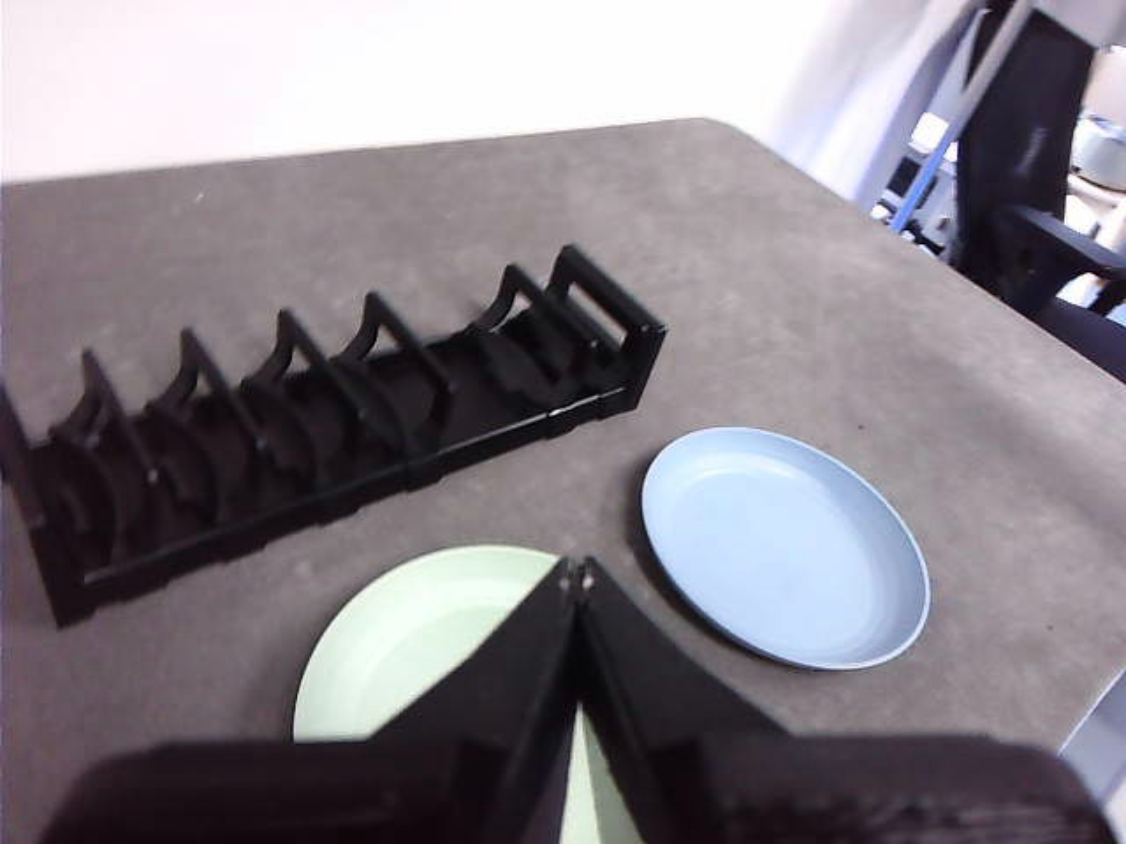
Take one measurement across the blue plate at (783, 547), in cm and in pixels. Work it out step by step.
Physical size ~ 20.1 cm
Opposite edges: (650, 465), (919, 636)
Size in the image = sqrt((919 - 650)**2 + (636 - 465)**2) = 319 px
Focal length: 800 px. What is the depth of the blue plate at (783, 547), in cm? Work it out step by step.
Distance from the camera = focal length * physical size / size in the image = 800 * 20.1 / 319 = 50.4 cm
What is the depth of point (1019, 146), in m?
1.566
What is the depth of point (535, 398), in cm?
57.8
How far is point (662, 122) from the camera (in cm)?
107.8
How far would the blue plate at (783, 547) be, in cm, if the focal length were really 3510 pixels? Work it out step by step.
Distance from the camera = focal length * physical size / size in the image = 3510 * 20.1 / 319 = 221.2 cm
